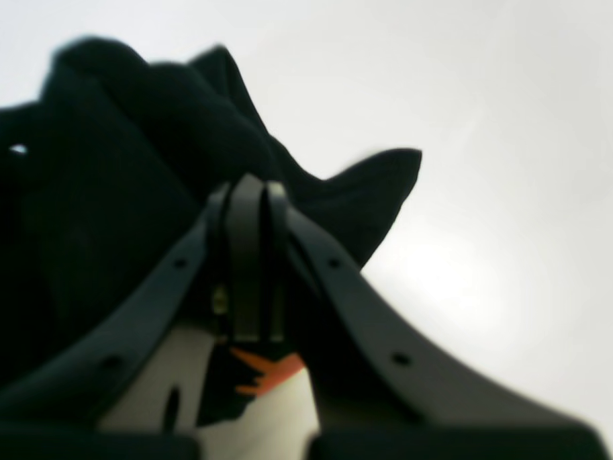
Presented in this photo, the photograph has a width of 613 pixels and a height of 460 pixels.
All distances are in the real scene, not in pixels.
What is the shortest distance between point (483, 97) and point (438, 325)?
5.21 inches

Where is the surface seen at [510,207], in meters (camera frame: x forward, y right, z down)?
(0.219, 0.111, -0.012)

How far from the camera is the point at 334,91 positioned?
0.771 ft

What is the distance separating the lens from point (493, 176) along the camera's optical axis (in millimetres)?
221

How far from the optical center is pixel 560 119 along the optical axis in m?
0.217

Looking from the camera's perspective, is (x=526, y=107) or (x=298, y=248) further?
(x=526, y=107)

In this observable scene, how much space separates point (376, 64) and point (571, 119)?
4.28 inches

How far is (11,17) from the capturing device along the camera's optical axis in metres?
0.259

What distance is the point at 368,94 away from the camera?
23.2 centimetres

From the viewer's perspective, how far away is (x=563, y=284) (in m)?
0.214

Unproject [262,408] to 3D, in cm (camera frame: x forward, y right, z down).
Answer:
(21.5, -2.7, 10.5)

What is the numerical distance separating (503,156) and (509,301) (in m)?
0.080

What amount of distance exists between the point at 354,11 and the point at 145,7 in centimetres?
14.6

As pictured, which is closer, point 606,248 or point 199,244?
point 199,244

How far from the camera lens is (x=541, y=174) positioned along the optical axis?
0.713 feet

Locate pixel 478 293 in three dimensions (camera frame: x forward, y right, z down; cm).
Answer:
(22.0, 9.5, 3.5)

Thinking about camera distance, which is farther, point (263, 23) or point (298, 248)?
point (263, 23)

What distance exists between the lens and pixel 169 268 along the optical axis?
81mm

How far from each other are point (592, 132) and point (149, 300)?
0.791 ft

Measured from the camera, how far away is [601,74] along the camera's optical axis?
0.706 ft

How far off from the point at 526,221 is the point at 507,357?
7.5cm
